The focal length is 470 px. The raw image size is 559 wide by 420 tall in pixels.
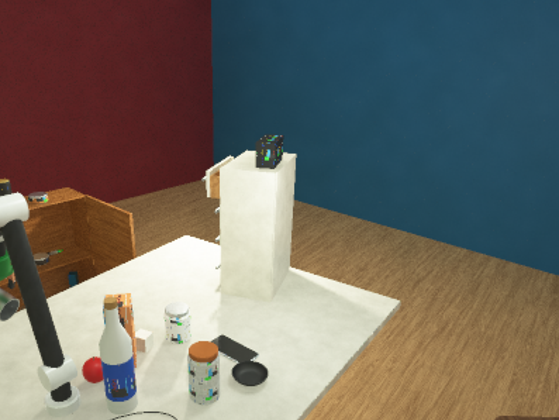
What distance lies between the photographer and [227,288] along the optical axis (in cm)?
164.9

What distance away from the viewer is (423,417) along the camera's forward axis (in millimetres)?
2207

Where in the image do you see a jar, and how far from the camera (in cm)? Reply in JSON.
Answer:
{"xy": [203, 372], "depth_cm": 108.7}

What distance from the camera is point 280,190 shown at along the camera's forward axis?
5.118ft

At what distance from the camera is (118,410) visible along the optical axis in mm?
1066

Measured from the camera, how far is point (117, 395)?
1.051 m

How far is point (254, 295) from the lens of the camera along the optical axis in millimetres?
1630

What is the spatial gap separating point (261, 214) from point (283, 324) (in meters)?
0.358

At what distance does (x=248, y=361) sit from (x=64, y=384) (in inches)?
19.11

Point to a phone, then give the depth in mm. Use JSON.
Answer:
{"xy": [234, 350], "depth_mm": 1337}

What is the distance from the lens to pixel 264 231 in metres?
1.545

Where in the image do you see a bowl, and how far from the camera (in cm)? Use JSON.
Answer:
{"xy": [249, 372], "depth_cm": 125.3}

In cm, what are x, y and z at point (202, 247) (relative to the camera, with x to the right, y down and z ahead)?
(-34.1, 16.7, 203.9)

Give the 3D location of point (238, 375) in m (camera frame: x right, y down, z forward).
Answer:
(-0.110, 0.447, 1.236)

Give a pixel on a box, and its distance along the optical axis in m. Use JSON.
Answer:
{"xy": [269, 151], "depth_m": 1.505}

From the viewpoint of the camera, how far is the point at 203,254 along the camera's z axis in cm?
197.0
